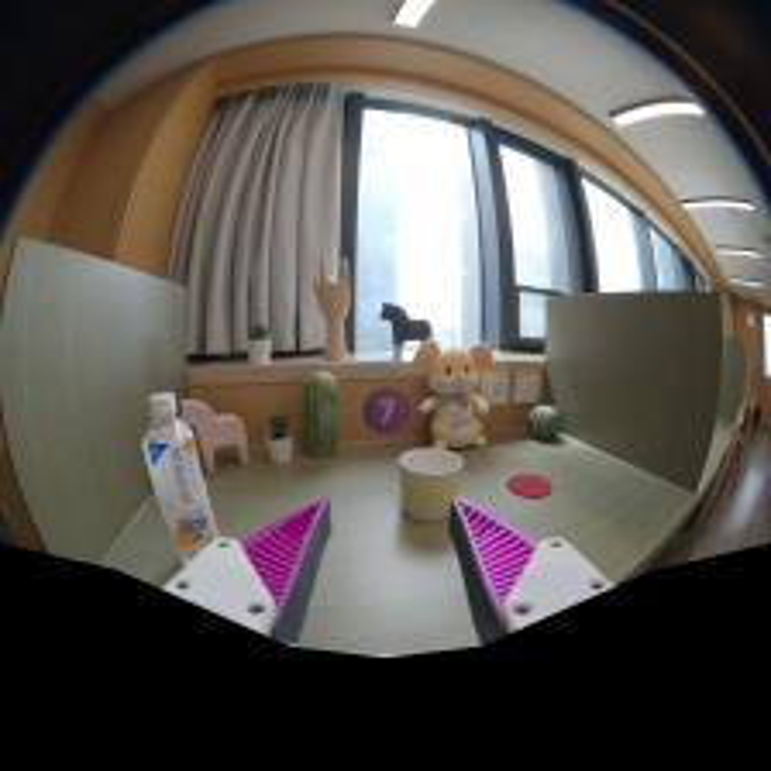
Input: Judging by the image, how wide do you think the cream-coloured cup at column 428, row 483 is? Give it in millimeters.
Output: 78 millimeters
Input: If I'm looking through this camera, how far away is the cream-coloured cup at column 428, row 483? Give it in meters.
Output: 0.394 meters
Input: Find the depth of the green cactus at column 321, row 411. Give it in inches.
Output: 24.5 inches
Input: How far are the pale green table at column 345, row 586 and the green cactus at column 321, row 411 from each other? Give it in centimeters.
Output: 39.2 centimeters
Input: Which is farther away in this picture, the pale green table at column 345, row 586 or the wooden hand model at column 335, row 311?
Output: the wooden hand model
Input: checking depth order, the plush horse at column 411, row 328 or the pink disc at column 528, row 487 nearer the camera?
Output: the pink disc
